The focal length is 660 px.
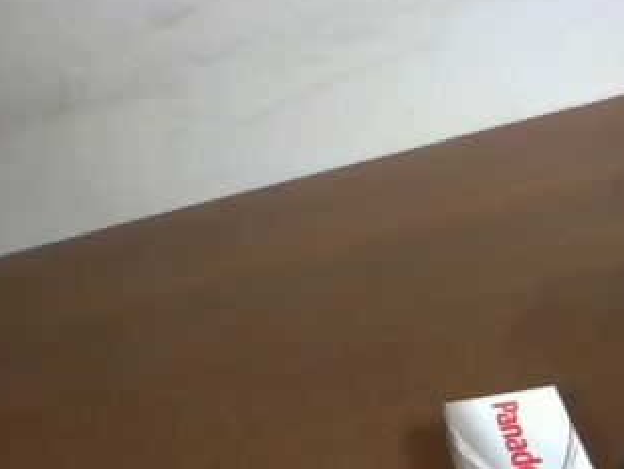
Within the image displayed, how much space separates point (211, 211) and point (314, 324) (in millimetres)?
231

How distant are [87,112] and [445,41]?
32.9cm

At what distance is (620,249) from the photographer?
0.421 meters

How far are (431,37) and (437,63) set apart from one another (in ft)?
0.082

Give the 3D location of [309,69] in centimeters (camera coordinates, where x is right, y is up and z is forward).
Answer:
(-0.2, 14.8, 59.7)

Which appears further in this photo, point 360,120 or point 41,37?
point 360,120

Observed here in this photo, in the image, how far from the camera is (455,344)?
376 millimetres

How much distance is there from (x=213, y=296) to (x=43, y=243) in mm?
254

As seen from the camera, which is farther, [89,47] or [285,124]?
[285,124]

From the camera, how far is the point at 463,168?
22.59 inches

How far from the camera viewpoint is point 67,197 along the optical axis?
0.631 metres

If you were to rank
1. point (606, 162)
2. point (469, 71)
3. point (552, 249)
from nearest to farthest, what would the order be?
1. point (552, 249)
2. point (606, 162)
3. point (469, 71)

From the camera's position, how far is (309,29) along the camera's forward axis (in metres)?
0.581

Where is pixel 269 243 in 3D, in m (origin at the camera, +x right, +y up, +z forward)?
(-0.035, -0.008, 0.534)

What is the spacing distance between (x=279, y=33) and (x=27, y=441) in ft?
1.264

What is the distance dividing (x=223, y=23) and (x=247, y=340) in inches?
11.56

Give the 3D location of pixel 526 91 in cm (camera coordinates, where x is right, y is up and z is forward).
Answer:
(20.2, 13.4, 62.6)

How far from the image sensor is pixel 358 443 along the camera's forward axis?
1.072 ft

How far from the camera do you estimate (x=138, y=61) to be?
58.0 centimetres

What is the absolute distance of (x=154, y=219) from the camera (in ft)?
2.080

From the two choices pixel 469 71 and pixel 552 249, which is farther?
pixel 469 71

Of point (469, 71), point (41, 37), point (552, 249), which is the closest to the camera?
point (552, 249)

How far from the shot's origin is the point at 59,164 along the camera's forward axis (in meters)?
0.615
